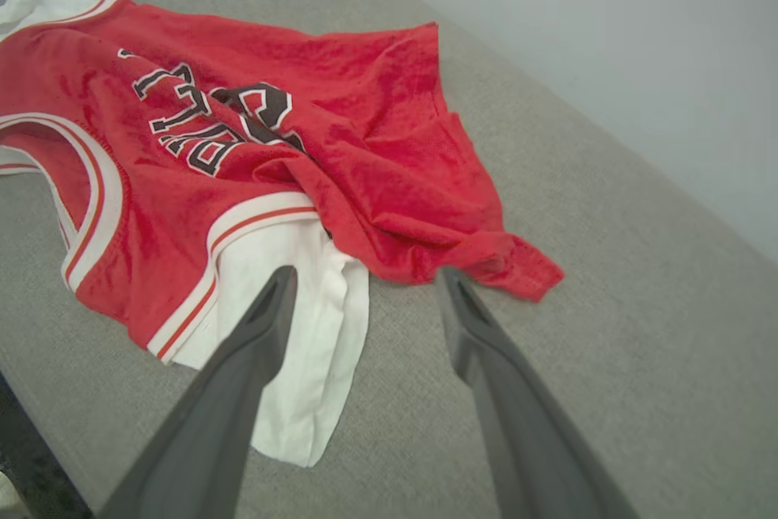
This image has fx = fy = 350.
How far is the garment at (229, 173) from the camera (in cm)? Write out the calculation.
Physical size ≈ 33.5 cm
Opposite edges: (71, 289), (434, 26)
Apparent size = √((434 - 71)² + (289 - 26)²) = 448 px
Distance from the camera = focal length · physical size / apparent size = 350 · 33.5 / 448 = 26.2 cm
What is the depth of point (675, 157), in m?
0.335
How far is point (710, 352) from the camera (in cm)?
23.9
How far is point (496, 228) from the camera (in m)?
0.245
